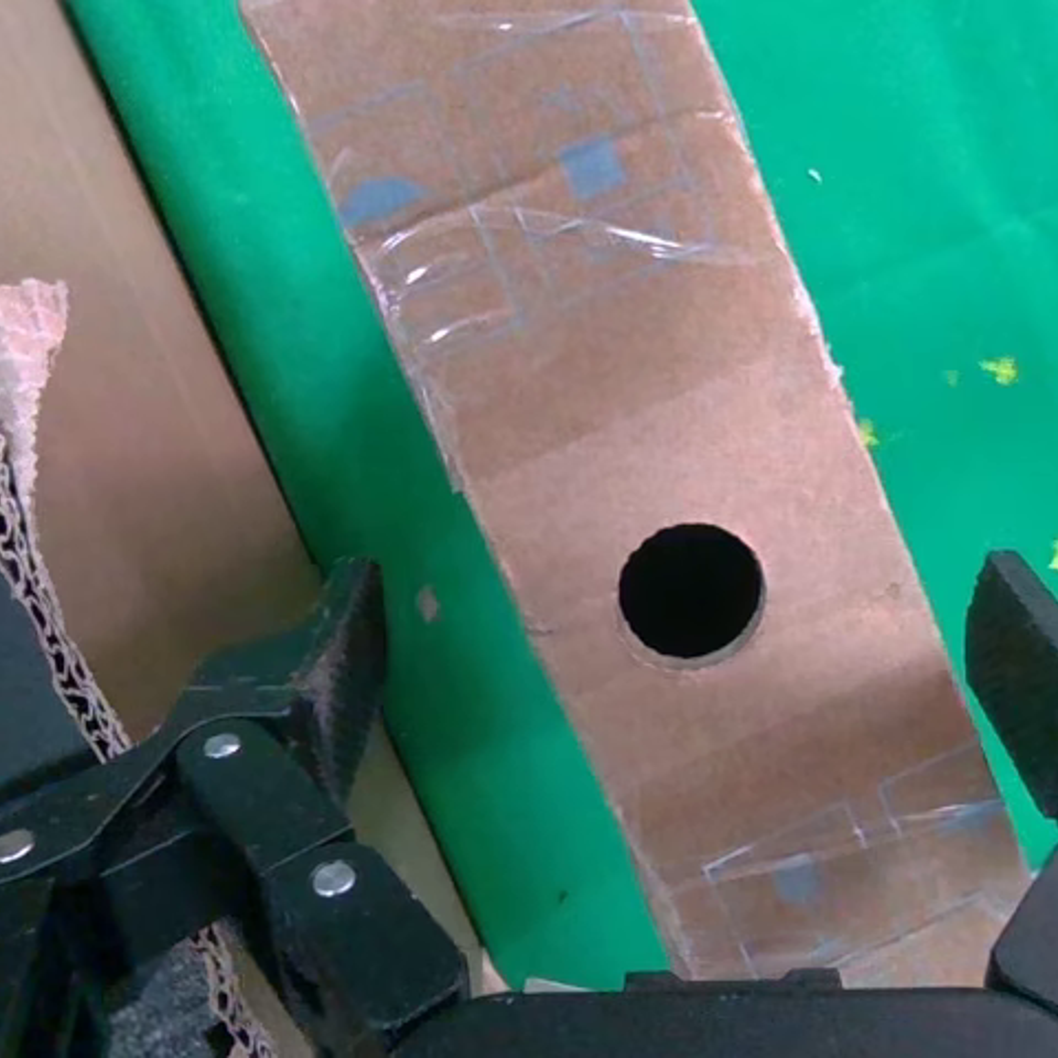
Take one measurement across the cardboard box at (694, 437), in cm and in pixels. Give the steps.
Actual size ≈ 4.8 cm
Endpoints: (485, 532), (839, 373)
Size in pixels = √((839 - 485)² + (532 - 373)²) = 388 px
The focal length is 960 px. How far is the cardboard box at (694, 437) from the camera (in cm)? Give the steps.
Distance from the camera = focal length × actual size / size in pixels = 960 × 4.8 / 388 = 11.9 cm
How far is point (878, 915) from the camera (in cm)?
12.9
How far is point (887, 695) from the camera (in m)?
0.125
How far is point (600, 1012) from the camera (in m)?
0.071
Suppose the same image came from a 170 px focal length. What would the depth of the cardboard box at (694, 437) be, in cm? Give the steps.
Distance from the camera = focal length × actual size / size in pixels = 170 × 4.8 / 388 = 2.1 cm
